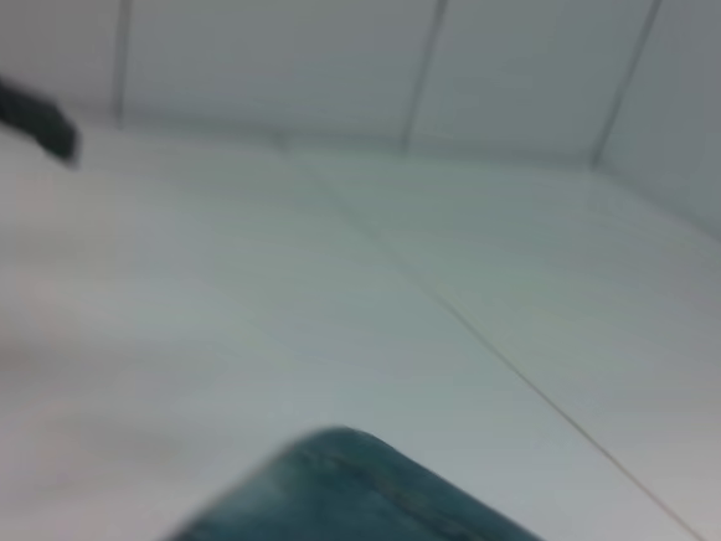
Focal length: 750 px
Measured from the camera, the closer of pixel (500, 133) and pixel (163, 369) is pixel (163, 369).
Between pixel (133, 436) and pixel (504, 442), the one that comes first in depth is pixel (133, 436).
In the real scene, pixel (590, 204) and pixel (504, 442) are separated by 26.7 inches, point to point.
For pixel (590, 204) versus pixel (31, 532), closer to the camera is pixel (31, 532).
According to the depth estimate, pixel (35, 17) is 30.8 inches from the camera.
